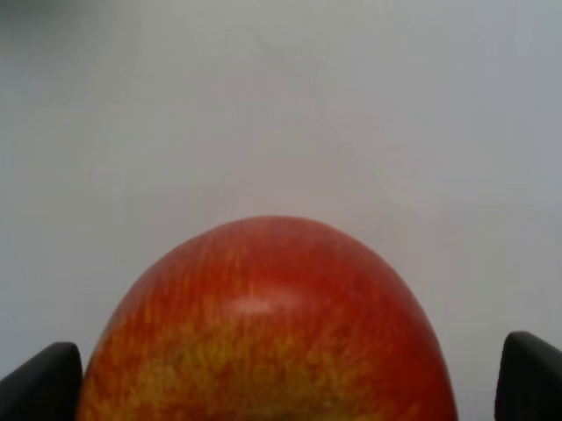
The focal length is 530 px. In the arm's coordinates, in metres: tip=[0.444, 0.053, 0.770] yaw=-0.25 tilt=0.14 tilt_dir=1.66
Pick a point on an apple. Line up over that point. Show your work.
Apple: at (272, 319)
Spot straight below the gripper: (293, 344)
Gap right in the image ≈ -0.004 m
Gap up in the image ≈ 0.017 m
Image right, in the arm's axes = (cos(yaw), sin(yaw)) = (cos(-0.25), sin(-0.25)) = (0.969, -0.247)
Image up, in the arm's axes = (-sin(yaw), cos(yaw)) = (0.247, 0.969)
Move = gap right * image right + gap up * image up = -0.004 * (0.969, -0.247) + 0.017 * (0.247, 0.969) = (0.000, 0.017) m
Goal = tip + move = (0.444, 0.053) + (0.000, 0.017) = (0.444, 0.070) m
Distance to move = sqrt(0.000^2 + 0.017^2) = 0.017 m
Lined up already (within 0.02 m)? 0.017 < 0.02, so yes
